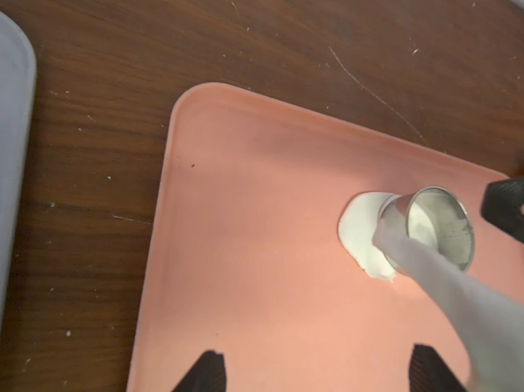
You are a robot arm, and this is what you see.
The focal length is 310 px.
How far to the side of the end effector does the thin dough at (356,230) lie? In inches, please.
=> right 1.8 in
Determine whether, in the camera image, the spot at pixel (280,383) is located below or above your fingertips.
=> below
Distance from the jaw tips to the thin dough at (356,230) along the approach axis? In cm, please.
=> 14.3 cm
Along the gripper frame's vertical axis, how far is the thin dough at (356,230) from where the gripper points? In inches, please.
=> down 2.4 in
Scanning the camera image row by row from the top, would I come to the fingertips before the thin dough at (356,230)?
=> no
